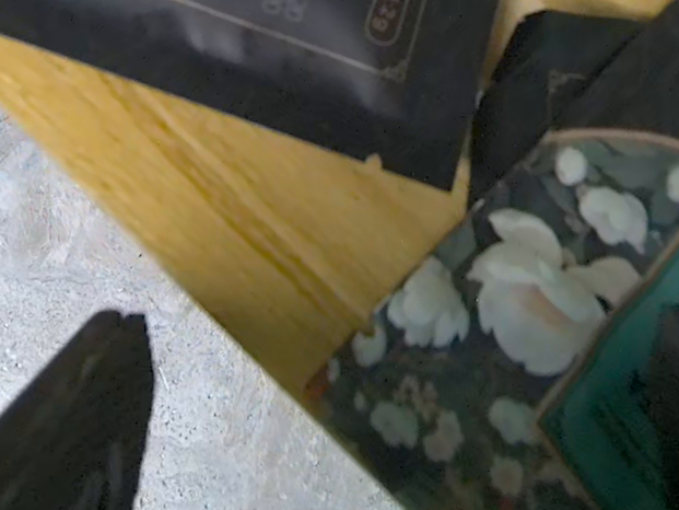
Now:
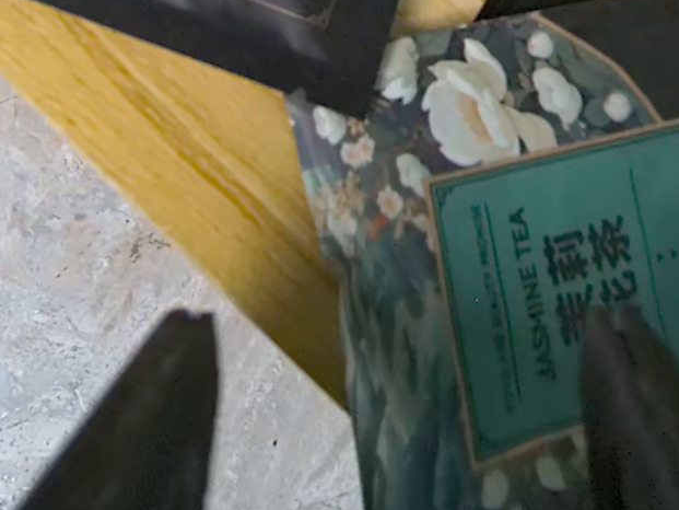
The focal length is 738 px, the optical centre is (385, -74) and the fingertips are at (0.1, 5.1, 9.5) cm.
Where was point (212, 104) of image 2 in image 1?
[264, 163]
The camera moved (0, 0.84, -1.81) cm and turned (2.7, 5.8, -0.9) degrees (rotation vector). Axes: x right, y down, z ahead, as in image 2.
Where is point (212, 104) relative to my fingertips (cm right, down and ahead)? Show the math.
Same point in image 1: (264, 163)
Lens distortion: small
Corrected for the turn = (264, 163) rotated by (-2.7, -5.8, 0.9) degrees = (179, 205)
Parallax in y = 205 − 104 = 101 px
Pixels from centre = 205 − (-74) = 279 px
Depth = (focal length × move down − pixels from centre × move ahead) ÷ parallax = (738 × 0.84 − 279 × (-1.81)) ÷ 101 = (619.92 − (-504.99)) ÷ 101 = 1124.91 ÷ 101 = 11.1 cm
Right of the camera ≈ -2.6 cm
Down from the camera ≈ 2.5 cm
From the fingertips = (right, down, depth) − fingertips = (-2.6, 2.5, 11.1) − (0.1, 5.1, 9.5) = (-2.7, -2.6, 1.6) cm
If I closed now, would that point be between the fingertips? no
